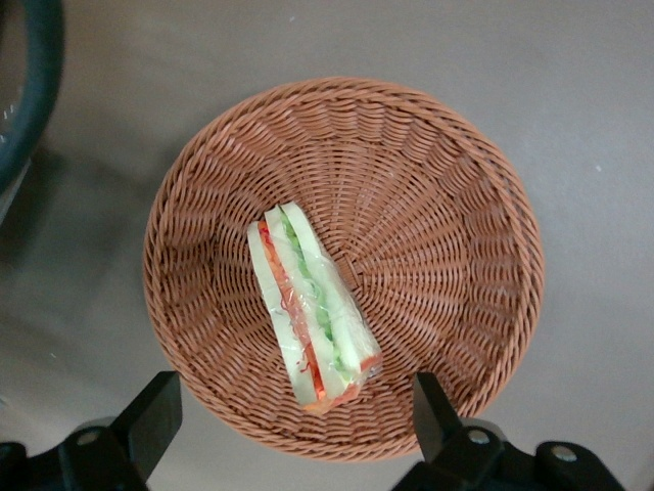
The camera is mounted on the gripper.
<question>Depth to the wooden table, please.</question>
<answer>I'd need a view that shows the wooden table, and this one doesn't.</answer>
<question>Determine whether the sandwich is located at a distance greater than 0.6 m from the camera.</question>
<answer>no</answer>
